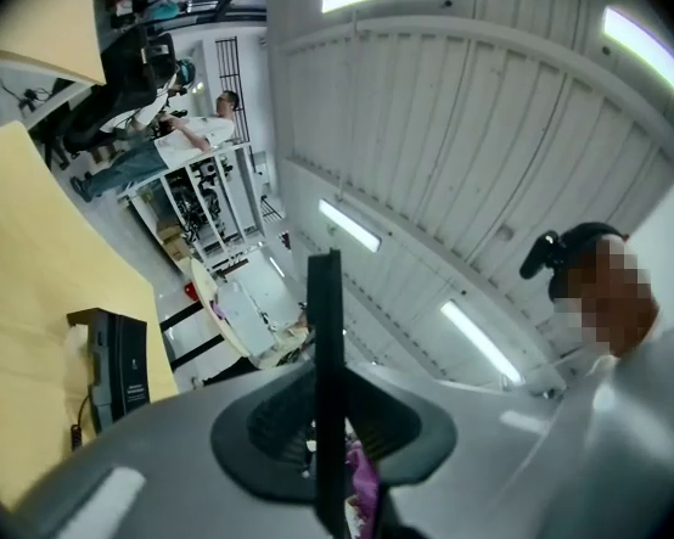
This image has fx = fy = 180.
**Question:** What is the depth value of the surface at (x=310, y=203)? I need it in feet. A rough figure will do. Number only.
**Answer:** 12

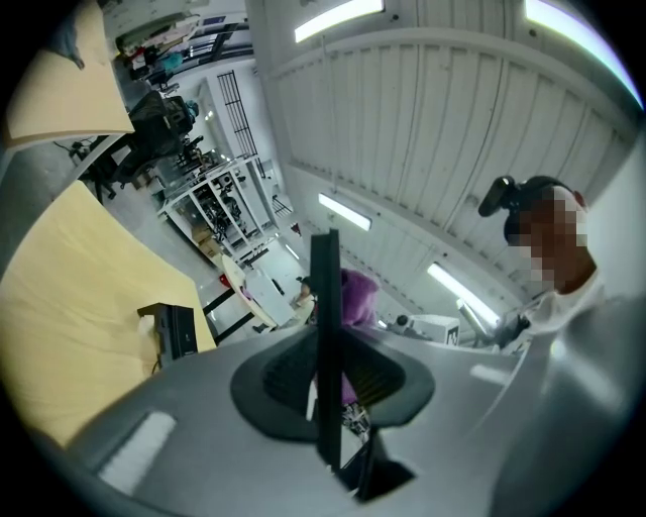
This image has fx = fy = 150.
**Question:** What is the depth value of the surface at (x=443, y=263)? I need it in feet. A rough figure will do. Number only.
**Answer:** 6

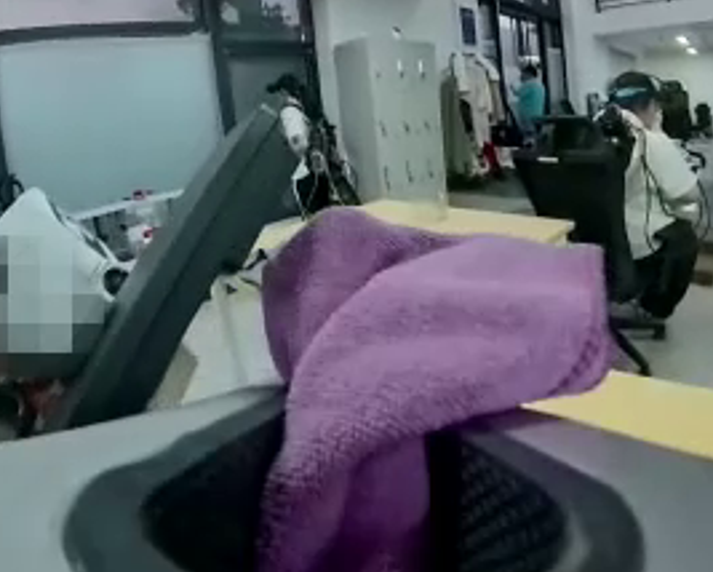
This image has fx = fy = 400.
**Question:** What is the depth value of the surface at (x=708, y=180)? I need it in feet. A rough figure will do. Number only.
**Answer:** 11

